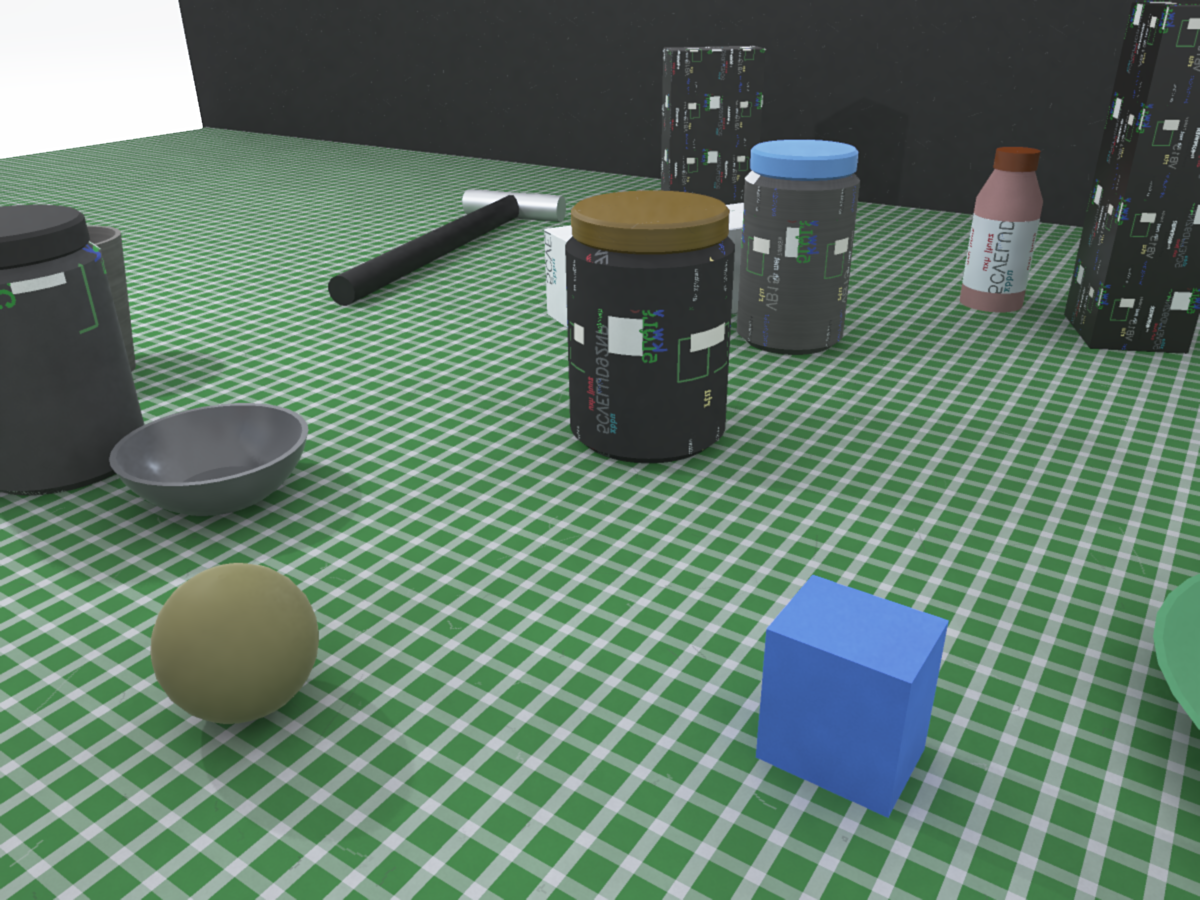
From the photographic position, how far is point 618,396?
0.491 meters

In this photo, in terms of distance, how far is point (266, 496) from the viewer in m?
0.470

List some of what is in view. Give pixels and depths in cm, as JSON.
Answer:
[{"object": "jar", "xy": [649, 323], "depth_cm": 46.9}, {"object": "box", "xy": [1145, 193], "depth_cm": 60.6}]

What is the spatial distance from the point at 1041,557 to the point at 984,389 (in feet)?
0.640

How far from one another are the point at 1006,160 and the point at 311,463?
0.531m

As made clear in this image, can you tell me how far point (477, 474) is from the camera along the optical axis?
1.649 feet

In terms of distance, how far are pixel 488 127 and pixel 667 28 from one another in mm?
314

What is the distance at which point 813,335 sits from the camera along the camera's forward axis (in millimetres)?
641

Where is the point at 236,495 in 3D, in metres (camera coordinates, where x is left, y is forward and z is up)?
(0.171, 0.446, -0.021)

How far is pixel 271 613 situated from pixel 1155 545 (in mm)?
382

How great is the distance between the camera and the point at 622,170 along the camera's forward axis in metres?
1.234

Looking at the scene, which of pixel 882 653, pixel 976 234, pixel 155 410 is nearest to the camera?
pixel 882 653

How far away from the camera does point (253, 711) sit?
320 mm

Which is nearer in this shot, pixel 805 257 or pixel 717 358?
pixel 717 358

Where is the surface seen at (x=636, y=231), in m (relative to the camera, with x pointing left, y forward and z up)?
(-0.017, 0.453, 0.104)

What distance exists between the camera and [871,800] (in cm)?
29.8

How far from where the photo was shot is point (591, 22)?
1.178m

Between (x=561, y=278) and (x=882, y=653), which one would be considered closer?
(x=882, y=653)
